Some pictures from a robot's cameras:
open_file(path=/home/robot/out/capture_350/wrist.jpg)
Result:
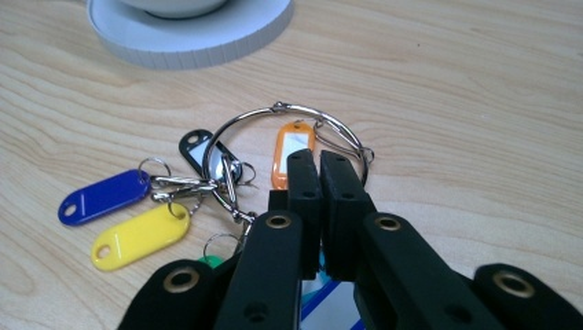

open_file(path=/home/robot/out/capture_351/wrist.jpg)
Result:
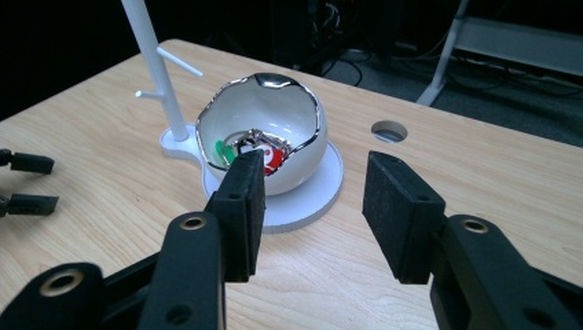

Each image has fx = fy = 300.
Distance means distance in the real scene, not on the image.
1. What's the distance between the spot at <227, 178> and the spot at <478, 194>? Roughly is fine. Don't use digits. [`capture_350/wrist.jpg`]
one hundred thirty-four millimetres
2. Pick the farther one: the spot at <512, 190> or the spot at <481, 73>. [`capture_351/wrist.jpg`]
the spot at <481, 73>
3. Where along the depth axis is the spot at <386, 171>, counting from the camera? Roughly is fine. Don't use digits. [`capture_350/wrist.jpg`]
one hundred sixty-six millimetres
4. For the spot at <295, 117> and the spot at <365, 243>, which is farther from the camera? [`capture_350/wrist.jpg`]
the spot at <295, 117>
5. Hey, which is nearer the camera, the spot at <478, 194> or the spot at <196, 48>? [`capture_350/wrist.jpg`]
the spot at <478, 194>
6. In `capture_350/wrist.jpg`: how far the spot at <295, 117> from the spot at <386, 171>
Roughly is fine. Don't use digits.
sixty-five millimetres
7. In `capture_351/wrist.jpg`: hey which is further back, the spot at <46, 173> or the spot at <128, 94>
the spot at <128, 94>
